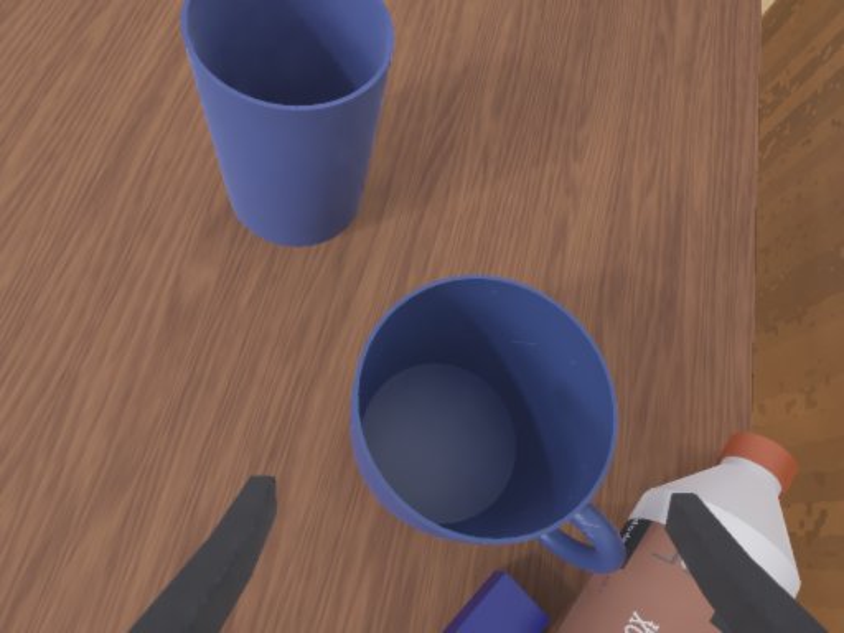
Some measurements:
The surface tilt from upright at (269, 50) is 2°.
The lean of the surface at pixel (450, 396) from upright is 90°.
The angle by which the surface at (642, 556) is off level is 63°.
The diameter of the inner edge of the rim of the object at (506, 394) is 4 in.
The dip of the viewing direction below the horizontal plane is 67°.
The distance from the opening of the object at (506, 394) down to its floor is 3 in.
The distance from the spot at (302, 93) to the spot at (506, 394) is 7 in.
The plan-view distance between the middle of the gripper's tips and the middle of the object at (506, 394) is 2 in.
